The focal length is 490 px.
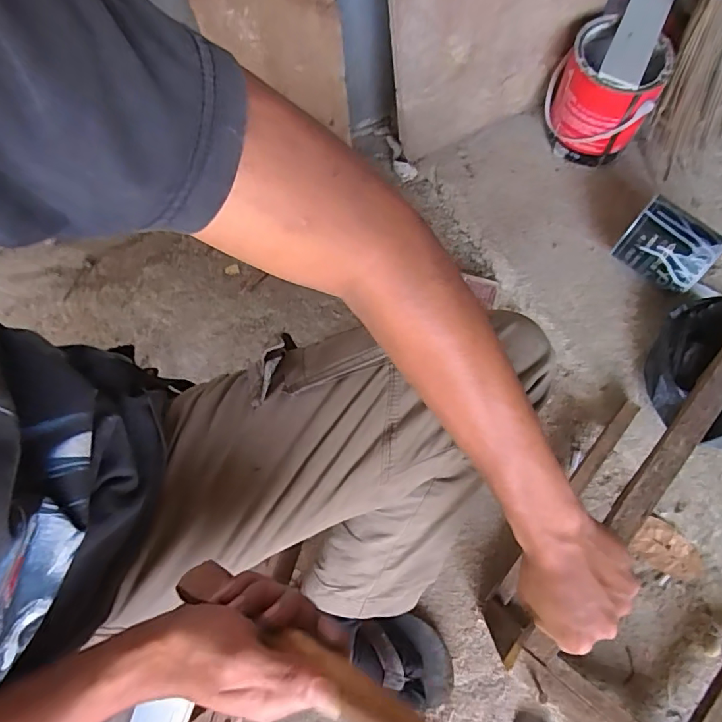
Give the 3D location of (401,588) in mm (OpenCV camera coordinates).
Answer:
(47, 256, 526)

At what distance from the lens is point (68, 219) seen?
241 mm

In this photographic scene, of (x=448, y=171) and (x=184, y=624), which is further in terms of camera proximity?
(x=448, y=171)

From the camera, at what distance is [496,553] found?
2.221 feet

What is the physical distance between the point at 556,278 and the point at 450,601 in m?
0.520

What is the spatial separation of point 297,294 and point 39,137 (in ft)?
2.155

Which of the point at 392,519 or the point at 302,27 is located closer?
the point at 392,519

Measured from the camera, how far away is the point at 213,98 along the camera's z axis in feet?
0.704

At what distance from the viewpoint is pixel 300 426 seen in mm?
425

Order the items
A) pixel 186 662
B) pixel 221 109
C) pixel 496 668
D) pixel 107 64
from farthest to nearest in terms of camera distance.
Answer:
pixel 496 668 > pixel 186 662 > pixel 221 109 > pixel 107 64

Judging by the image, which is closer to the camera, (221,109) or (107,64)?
(107,64)

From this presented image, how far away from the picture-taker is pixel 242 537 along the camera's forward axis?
1.320 ft

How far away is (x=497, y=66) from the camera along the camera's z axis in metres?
0.787

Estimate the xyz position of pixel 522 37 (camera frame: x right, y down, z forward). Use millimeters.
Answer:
(257, -503, 771)

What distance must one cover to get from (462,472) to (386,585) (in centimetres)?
15.7

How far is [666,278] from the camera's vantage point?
0.696 metres

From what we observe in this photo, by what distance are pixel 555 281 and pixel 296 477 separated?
1.805 ft

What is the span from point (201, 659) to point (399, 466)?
212mm

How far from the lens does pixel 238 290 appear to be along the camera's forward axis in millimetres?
853

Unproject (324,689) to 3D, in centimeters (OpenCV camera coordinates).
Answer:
(-2.0, 18.8, 27.0)

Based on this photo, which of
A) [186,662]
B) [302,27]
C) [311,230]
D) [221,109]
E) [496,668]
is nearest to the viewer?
[221,109]

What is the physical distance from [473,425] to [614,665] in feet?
1.814

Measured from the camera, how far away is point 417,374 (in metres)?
0.312
